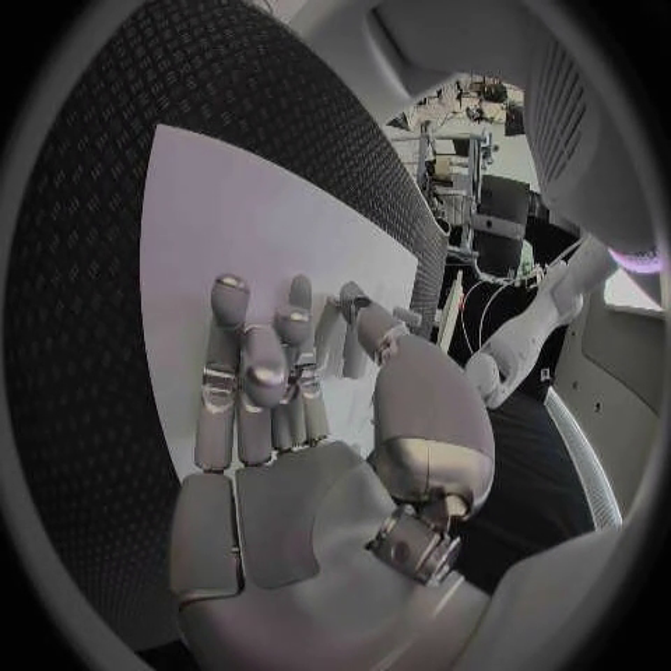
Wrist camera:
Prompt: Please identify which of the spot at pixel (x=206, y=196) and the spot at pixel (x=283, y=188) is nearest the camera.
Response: spot at pixel (x=206, y=196)

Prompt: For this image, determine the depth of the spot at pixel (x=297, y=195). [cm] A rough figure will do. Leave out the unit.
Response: 12

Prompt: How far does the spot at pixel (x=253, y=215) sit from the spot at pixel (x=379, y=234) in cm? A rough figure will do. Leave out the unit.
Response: 16

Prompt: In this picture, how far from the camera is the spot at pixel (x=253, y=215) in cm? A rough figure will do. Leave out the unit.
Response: 10

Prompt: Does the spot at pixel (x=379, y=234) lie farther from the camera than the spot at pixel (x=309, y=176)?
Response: Yep

